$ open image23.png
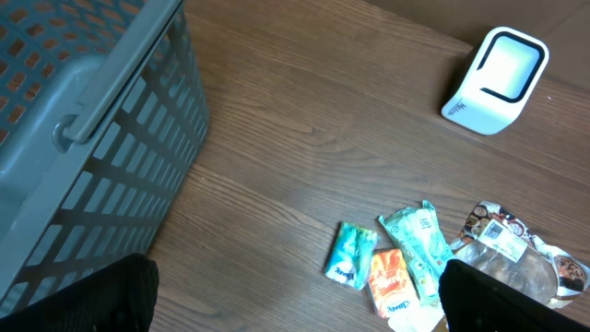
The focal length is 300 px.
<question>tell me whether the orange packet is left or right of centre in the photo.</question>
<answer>Right</answer>
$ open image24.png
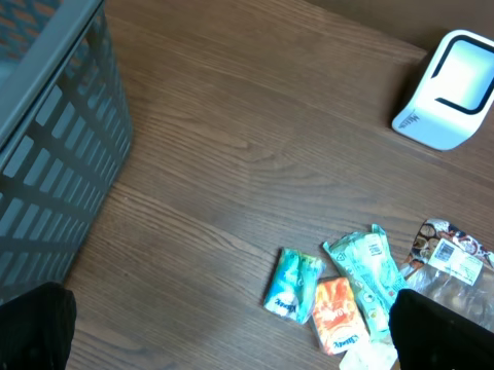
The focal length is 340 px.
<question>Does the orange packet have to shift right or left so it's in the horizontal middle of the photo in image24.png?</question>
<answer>Left</answer>
